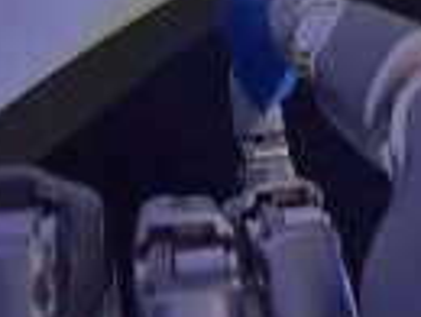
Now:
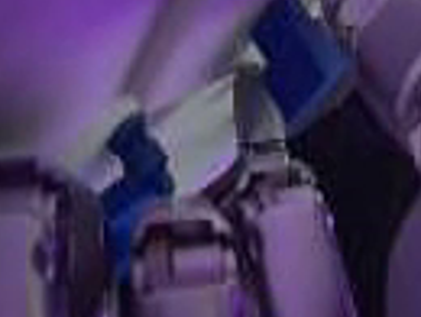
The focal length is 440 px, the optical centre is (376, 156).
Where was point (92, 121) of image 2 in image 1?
out of view
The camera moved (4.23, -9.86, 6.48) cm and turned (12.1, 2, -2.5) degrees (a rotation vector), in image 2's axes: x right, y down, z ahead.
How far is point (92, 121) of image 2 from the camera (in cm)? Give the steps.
In image 1: out of view, so can't triangulate
Depth ≈ 10.3 cm
